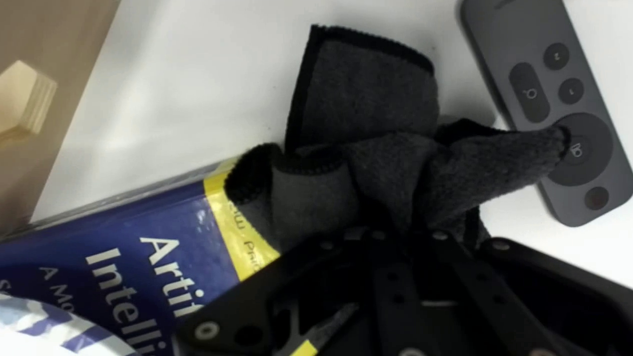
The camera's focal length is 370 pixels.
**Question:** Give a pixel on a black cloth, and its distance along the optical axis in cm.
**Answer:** column 368, row 93, 15.8 cm

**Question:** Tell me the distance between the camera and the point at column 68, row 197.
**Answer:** The point at column 68, row 197 sits 19.9 cm from the camera.

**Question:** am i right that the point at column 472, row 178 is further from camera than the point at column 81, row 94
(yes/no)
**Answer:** no

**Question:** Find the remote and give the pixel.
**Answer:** column 551, row 99

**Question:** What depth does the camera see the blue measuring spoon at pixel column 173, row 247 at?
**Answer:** I'd need a view that shows the blue measuring spoon, and this one doesn't.

